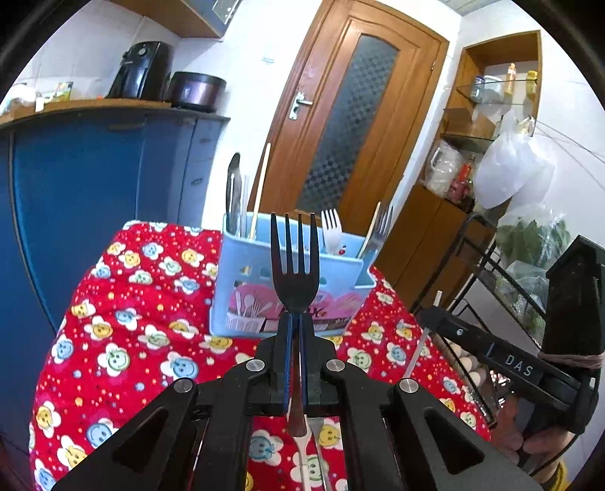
Could you check which is nearer to the camera, the point at [281, 209] or the point at [433, 201]?
A) the point at [433, 201]
B) the point at [281, 209]
-> A) the point at [433, 201]
I'd like the distance from the camera to the point at [331, 294].
A) 16.8 centimetres
B) 25.4 centimetres
-> B) 25.4 centimetres
Length of the straight line joining the point at [361, 141] and the point at [281, 209]?
A) 15.9 centimetres
B) 67.0 centimetres
C) 32.6 centimetres
D) 7.7 centimetres
-> B) 67.0 centimetres
